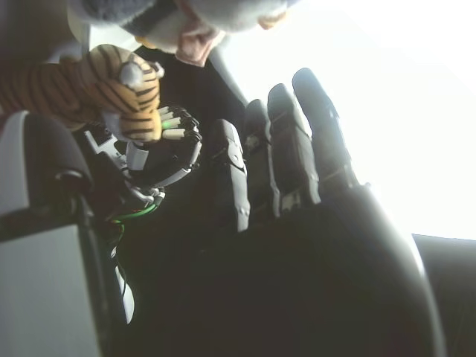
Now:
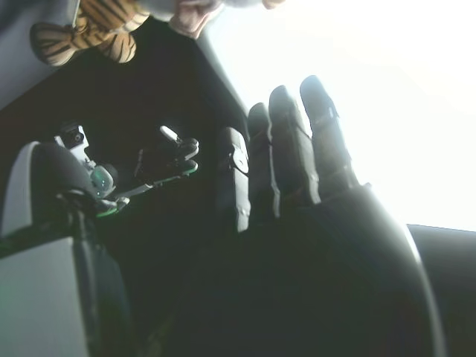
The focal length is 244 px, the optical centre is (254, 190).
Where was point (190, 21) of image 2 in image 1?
[193, 51]
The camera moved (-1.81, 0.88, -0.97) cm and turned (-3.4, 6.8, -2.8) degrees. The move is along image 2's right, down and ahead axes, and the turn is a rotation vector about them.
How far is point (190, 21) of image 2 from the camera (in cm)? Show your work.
Match in image 1: (193, 51)
Lens distortion: small
Corrected for the turn = (193, 51) rotated by (3.4, -6.8, 2.8) degrees = (166, 22)
Shift in x = 166 − 190 = -24 px
Pixels from centre = 166 − 254 = -88 px
Depth = (focal length × move right − pixels from centre × move ahead) ÷ shift = (244 × (-1.81) − (-88) × (-0.97)) ÷ (-24) = (-441.64 − 85.36) ÷ (-24) = -527 ÷ (-24) = 22.0 cm
